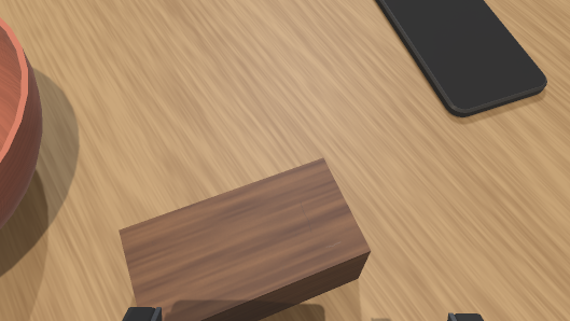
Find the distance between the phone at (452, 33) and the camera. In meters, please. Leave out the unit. 0.341
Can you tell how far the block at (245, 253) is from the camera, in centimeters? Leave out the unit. 22.2
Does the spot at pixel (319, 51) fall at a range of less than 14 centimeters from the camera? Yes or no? no
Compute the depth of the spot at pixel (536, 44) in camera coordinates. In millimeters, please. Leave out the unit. 347
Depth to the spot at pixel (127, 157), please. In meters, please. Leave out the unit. 0.300
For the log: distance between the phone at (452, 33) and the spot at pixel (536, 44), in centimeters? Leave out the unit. 6.5
